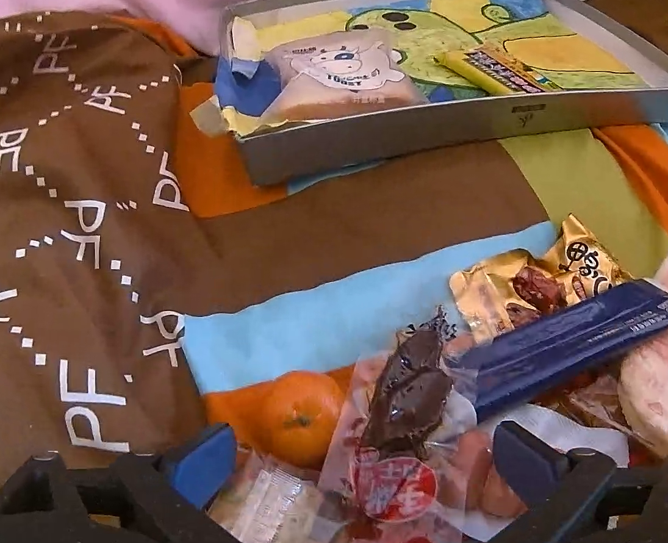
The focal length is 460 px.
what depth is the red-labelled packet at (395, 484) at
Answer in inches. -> about 5.5 inches
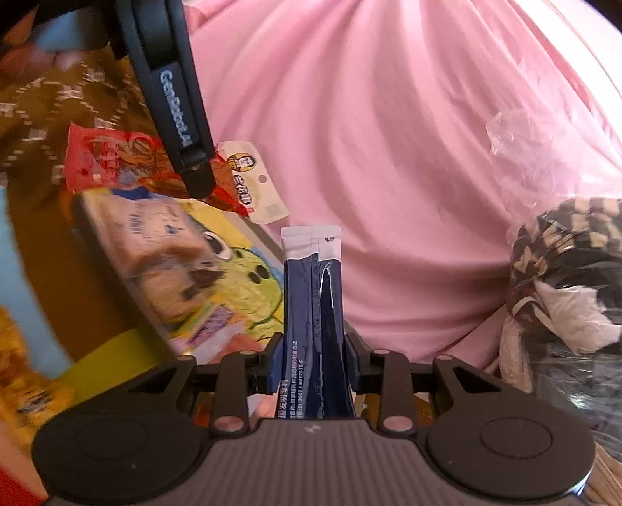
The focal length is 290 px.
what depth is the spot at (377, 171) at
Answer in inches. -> about 17.0 inches
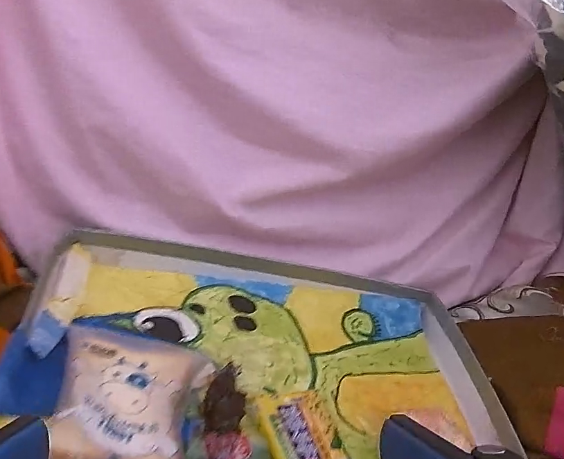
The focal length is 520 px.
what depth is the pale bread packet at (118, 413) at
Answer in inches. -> about 10.8 inches
